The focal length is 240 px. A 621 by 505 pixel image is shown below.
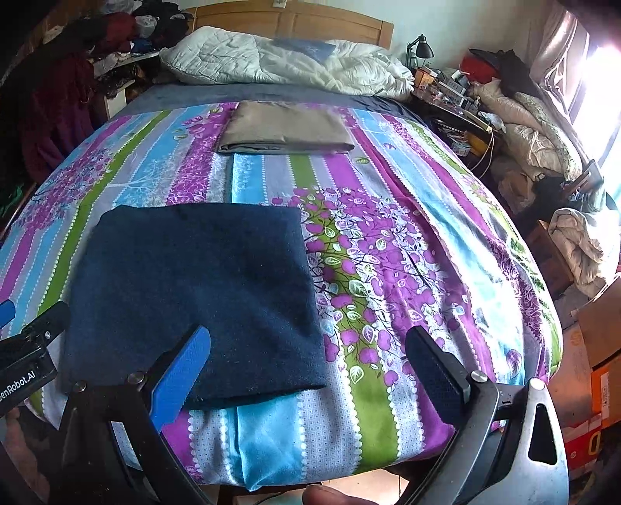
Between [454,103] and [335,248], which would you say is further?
[454,103]

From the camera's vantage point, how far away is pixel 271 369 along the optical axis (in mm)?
191

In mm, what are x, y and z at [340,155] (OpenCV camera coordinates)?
(74, -248, 528)

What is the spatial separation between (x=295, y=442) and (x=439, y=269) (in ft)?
1.075

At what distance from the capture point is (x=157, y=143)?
472 millimetres

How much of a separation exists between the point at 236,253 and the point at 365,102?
39.92 inches

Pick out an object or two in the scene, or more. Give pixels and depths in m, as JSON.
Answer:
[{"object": "bed", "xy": [388, 233], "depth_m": 0.379}, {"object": "pants", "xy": [198, 295], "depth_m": 0.232}]

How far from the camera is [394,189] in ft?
1.552

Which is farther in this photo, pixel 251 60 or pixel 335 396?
pixel 251 60

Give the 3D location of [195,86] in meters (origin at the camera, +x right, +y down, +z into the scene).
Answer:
(-0.545, -0.827, 0.824)

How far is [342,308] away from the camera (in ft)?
0.926

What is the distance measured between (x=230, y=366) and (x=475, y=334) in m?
0.333

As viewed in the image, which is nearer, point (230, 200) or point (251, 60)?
point (230, 200)

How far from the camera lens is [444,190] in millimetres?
509

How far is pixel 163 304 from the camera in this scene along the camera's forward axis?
0.716 ft

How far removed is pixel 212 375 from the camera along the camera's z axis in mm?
180

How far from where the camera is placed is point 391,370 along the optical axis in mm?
241

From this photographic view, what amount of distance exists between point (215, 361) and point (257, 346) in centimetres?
4.3
